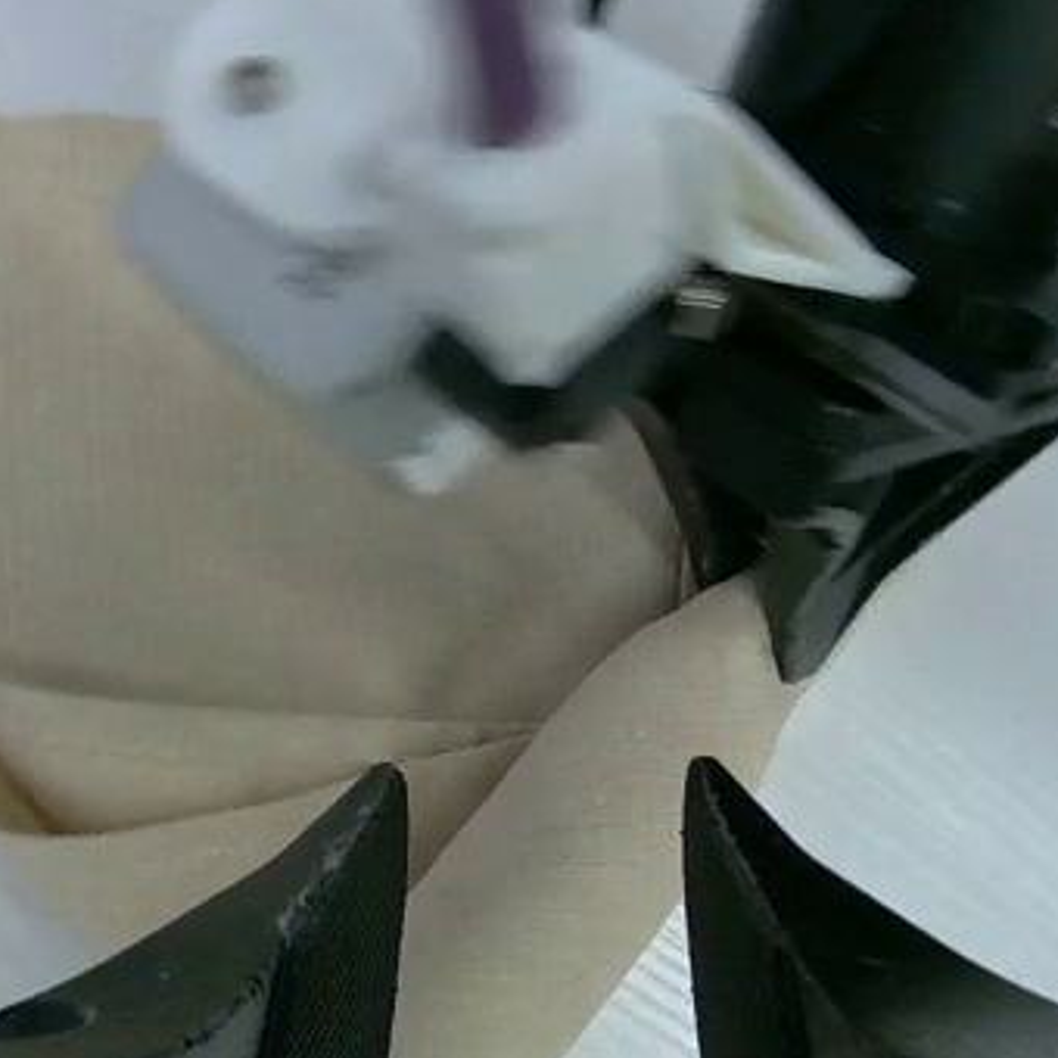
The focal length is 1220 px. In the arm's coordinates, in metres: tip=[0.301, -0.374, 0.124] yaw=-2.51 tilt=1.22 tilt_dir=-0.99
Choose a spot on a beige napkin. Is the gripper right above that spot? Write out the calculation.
Beige napkin: pixel (169, 614)
Where the gripper would land: (483, 887)
Gap right in the picture: about -0.067 m
Gap up in the picture: about 0.059 m
Picture right, in the arm's axes = (cos(yaw), sin(yaw)) = (cos(-2.51), sin(-2.51)) = (-0.807, -0.590)
Picture up, in the arm's axes = (-sin(yaw), cos(yaw)) = (0.590, -0.807)
Move = gap right * picture right + gap up * picture up = -0.067 * (-0.807, -0.590) + 0.059 * (0.590, -0.807) = (0.089, -0.008) m
New position = tip + move = (0.301, -0.374) + (0.089, -0.008) = (0.390, -0.382) m
Length of the move = sqrt(0.089^2 + (-0.008)^2) = 0.089 m
Lined up (within 0.02 m)? 0.089 >= 0.02, so no
